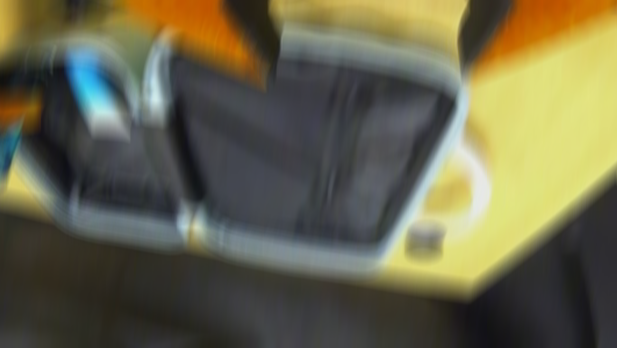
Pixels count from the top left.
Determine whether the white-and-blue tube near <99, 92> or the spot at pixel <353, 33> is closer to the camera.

The spot at pixel <353, 33> is nearer.

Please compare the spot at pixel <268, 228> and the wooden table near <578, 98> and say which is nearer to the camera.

The wooden table near <578, 98> is nearer.

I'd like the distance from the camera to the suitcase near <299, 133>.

Estimated at 29.5 cm.

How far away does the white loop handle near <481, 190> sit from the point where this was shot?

Its depth is about 28.0 cm.

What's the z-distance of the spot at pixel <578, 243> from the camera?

Looks like 54.5 cm.

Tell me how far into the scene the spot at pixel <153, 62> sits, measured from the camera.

The camera is 23.4 cm from the spot at pixel <153, 62>.

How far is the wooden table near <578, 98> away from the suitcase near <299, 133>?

22.6 cm

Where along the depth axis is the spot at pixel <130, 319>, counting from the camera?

Maybe 49.9 cm.

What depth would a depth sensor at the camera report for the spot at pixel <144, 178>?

Looks like 45.0 cm.

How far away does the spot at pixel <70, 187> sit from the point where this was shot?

Depth: 45.4 cm.

